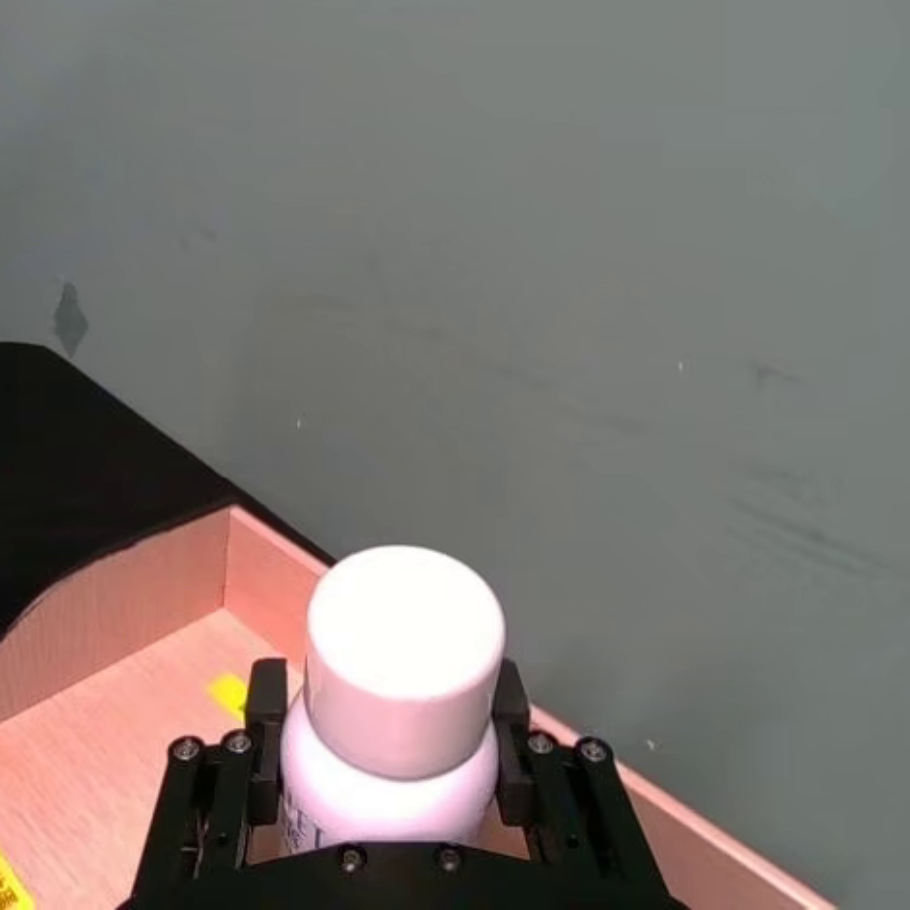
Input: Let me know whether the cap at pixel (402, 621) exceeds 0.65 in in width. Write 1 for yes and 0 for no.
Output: 1
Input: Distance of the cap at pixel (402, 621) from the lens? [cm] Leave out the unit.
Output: 12.9
